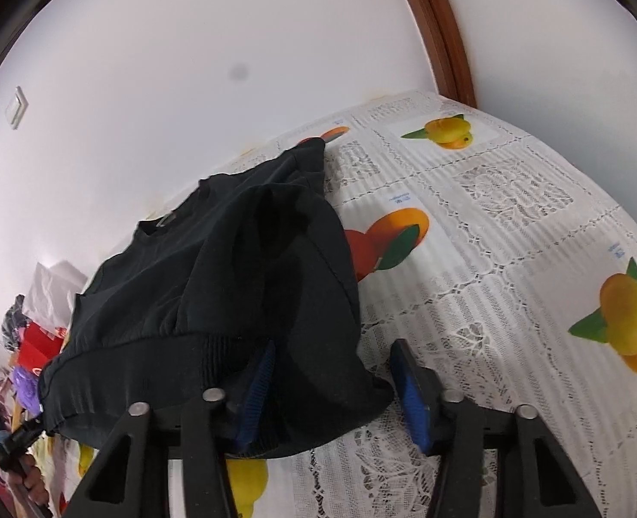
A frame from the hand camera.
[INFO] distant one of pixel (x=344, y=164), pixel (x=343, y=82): pixel (x=343, y=82)
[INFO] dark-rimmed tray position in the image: No dark-rimmed tray in this image.
